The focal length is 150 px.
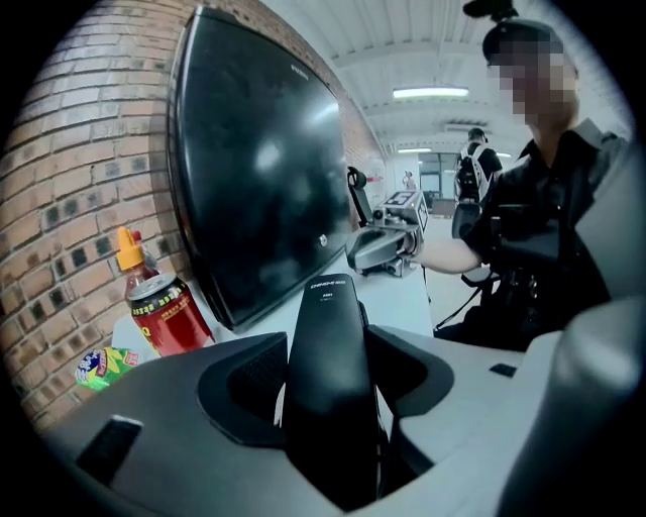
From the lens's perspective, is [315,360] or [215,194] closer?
[315,360]

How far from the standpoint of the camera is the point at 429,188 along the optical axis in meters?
4.265

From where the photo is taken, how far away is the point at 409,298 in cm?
23.2

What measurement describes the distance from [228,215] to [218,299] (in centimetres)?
9.4

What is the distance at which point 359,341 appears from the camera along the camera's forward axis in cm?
8.2

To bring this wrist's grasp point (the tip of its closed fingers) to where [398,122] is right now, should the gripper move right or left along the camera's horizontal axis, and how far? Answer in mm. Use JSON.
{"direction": "right", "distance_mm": 1758}

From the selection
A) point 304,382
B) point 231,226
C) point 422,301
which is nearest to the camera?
point 304,382

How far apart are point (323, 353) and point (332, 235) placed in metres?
0.281

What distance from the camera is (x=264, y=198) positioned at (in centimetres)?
18.3

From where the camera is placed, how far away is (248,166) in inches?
6.14

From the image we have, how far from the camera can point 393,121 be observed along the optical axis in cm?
274.4

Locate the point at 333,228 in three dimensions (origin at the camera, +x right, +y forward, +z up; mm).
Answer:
(19, 344, 64)

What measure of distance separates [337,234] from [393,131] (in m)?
4.755

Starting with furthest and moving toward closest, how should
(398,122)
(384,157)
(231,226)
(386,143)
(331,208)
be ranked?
(384,157) > (386,143) > (398,122) > (331,208) > (231,226)

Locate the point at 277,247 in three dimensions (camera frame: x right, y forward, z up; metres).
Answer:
(-0.068, 0.209, 0.012)

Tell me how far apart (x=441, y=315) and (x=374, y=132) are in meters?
4.379

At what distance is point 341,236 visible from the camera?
38.1cm

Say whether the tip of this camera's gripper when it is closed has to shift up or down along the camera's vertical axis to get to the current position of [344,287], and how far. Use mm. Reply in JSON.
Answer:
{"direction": "up", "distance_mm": 30}

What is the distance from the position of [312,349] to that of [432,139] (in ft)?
18.775

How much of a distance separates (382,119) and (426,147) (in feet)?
7.249

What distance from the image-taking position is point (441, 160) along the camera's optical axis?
3.814 metres

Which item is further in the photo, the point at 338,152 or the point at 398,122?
the point at 398,122

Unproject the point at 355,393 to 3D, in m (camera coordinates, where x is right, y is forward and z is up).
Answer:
(0.015, 0.061, -0.069)

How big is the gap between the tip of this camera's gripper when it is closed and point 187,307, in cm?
13.8

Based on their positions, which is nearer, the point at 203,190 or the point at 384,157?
the point at 203,190

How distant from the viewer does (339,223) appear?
368mm

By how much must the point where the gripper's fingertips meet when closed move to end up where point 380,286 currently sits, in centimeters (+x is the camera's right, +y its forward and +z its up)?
(9.5, 16.5, -0.2)
